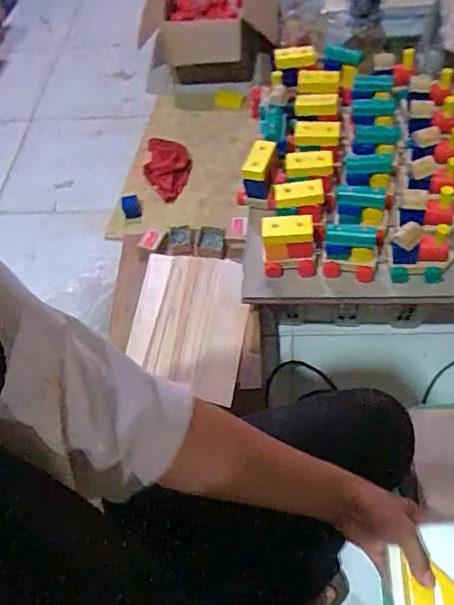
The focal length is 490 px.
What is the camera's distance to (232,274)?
979 millimetres

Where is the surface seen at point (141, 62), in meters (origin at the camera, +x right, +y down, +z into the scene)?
(-0.272, -0.785, 1.817)

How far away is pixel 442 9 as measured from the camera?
1.268 meters

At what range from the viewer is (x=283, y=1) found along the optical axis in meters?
1.669

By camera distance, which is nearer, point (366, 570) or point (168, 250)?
point (366, 570)

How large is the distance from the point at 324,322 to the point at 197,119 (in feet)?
2.814

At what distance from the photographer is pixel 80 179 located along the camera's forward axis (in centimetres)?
152.5

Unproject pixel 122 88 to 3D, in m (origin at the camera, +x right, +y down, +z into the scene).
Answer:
(-0.345, -0.718, 1.861)

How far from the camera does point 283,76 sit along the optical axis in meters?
1.147

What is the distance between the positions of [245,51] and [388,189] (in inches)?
34.67

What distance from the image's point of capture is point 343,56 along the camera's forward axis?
1124mm

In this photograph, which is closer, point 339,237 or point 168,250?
point 339,237

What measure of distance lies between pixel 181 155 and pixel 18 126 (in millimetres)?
599

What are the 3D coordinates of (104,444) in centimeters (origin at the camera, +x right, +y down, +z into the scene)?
(-7.6, 9.0, 31.3)

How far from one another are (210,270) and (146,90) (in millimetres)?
1066

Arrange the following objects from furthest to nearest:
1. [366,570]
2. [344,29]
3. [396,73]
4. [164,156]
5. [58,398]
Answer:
[344,29], [164,156], [396,73], [366,570], [58,398]

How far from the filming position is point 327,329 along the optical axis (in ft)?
3.571

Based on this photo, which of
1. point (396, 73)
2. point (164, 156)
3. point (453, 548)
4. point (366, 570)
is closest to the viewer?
point (453, 548)

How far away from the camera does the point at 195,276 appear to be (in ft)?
3.243

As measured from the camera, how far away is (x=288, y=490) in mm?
434

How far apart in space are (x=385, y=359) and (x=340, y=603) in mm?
506

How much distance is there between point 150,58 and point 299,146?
38.51 inches

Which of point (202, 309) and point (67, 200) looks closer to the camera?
point (202, 309)
